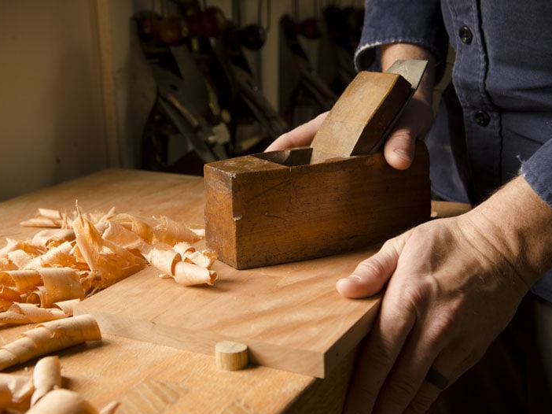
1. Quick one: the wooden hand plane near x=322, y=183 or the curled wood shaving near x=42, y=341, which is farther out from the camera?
the wooden hand plane
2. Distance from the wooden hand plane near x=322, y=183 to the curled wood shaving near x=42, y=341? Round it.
about 25 cm
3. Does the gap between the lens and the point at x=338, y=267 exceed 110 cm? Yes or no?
no
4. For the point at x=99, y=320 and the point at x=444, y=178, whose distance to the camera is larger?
the point at x=444, y=178
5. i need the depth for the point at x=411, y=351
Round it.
about 72 cm
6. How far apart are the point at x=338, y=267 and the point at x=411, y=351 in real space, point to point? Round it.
about 10 cm
